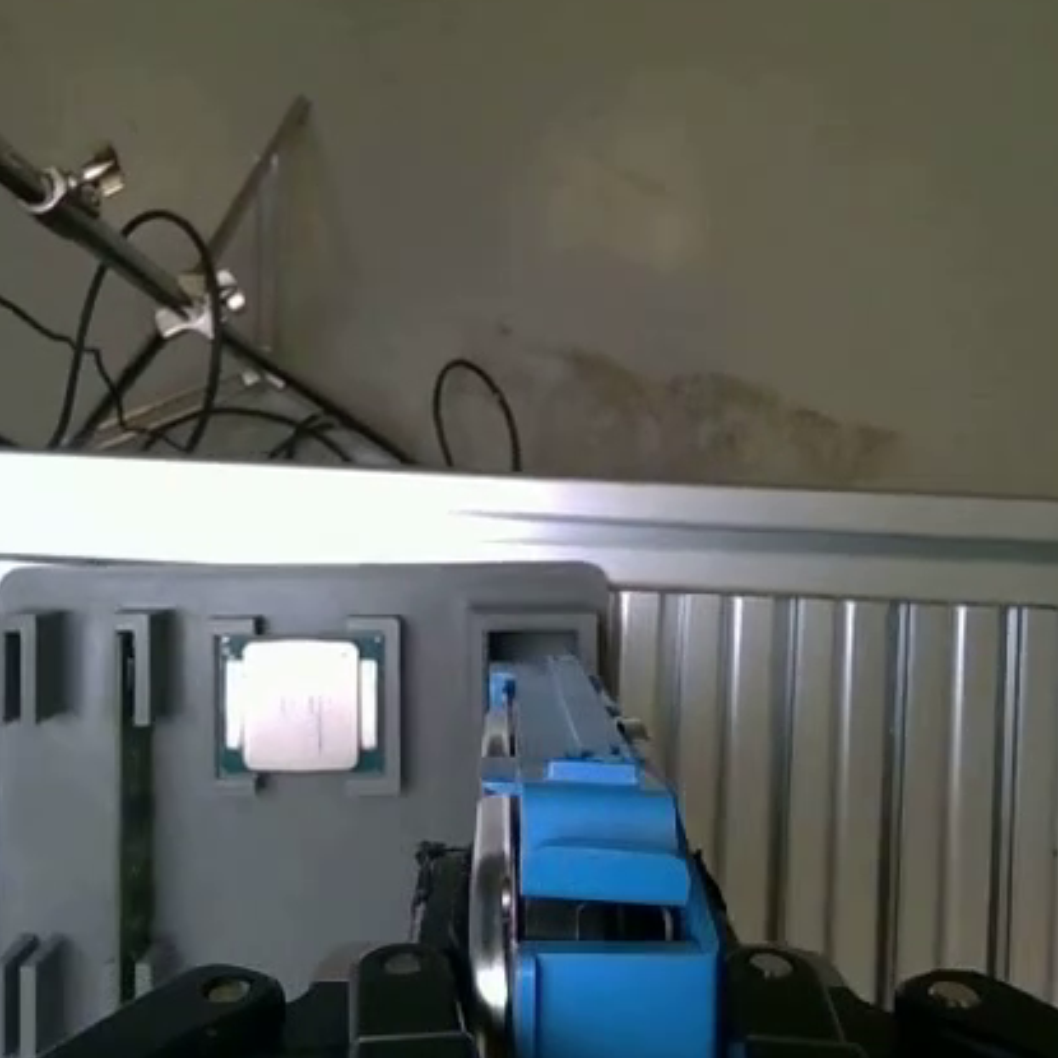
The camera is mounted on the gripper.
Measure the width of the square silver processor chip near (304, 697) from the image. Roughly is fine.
5cm
